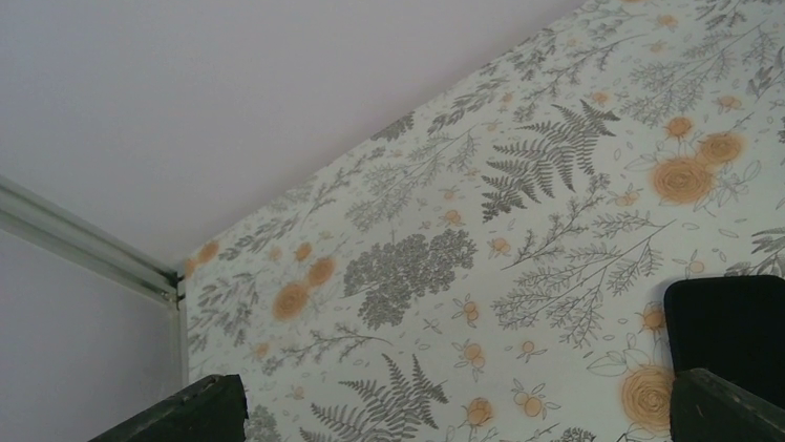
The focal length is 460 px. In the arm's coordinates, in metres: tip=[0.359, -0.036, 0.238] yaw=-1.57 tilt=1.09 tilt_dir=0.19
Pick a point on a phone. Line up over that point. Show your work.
Phone: at (740, 336)
Where the gripper would land: below the picture
Gap right in the picture ≈ 0.106 m
Gap up in the picture ≈ 0.081 m
Picture right, in the arm's axes = (cos(yaw), sin(yaw)) = (cos(-1.57), sin(-1.57)) = (0.001, -1.000)
Picture up, in the arm's axes = (-sin(yaw), cos(yaw)) = (1.000, 0.001)
Move = gap right * picture right + gap up * picture up = 0.106 * (0.001, -1.000) + 0.081 * (1.000, 0.001) = (0.081, -0.106) m
Target = tip + move = (0.359, -0.036) + (0.081, -0.106) = (0.440, -0.142) m
Length of the move = sqrt(0.081^2 + (-0.106)^2) = 0.133 m
Already lined up (within 0.02 m)? 0.133 >= 0.02, so no
